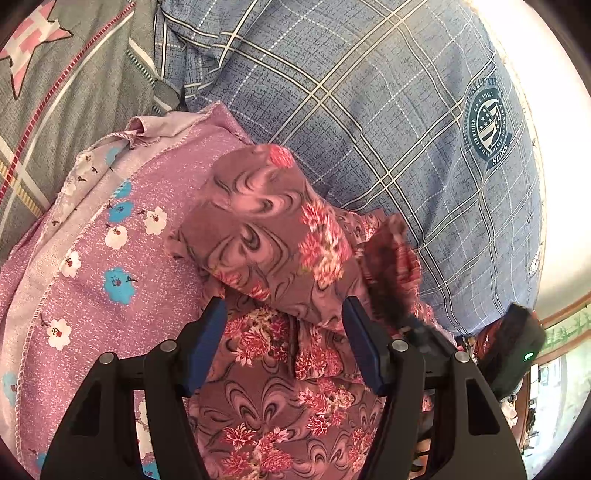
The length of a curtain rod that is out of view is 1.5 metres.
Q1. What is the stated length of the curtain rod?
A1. 1.5 metres

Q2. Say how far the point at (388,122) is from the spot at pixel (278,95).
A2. 0.133m

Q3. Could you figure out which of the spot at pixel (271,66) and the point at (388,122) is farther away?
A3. the point at (388,122)

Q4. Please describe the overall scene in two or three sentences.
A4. A dark gripper is positioned over a bunched, dark reddish fabric with a floral pattern. Beside it lies a pinkish-purple fabric item decorated with white and blue flowers, and both rest on a blue and grey plaid-patterned surface. A black device with a small green light is visible on the right.

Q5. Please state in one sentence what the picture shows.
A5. The picture shows a black gripper above patterned fabrics, including floral and plaid designs.

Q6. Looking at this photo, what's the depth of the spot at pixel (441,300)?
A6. 0.479m

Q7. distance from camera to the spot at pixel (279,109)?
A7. 0.223m

